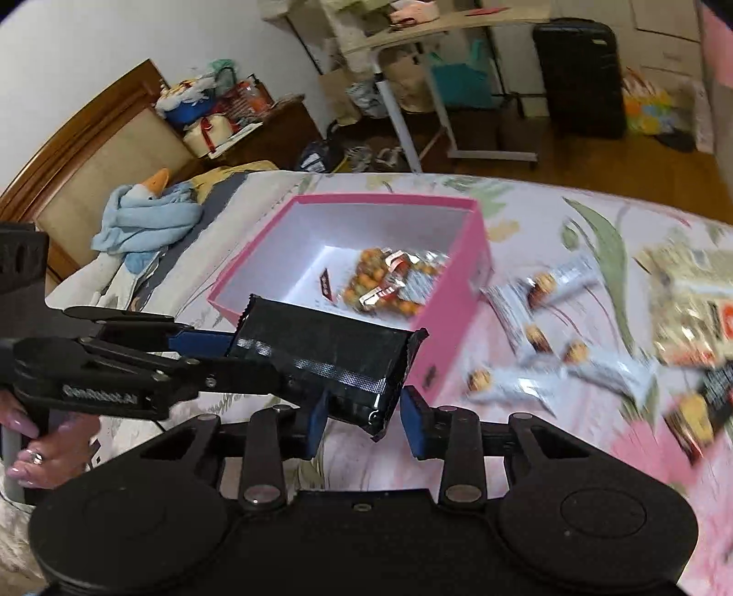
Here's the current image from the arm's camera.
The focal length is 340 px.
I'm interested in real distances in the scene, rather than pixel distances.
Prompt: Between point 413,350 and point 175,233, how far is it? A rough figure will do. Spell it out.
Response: nine hundred sixty millimetres

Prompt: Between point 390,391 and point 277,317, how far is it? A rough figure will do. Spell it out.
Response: eighty-nine millimetres

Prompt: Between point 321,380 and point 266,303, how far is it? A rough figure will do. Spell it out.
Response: seventy-seven millimetres

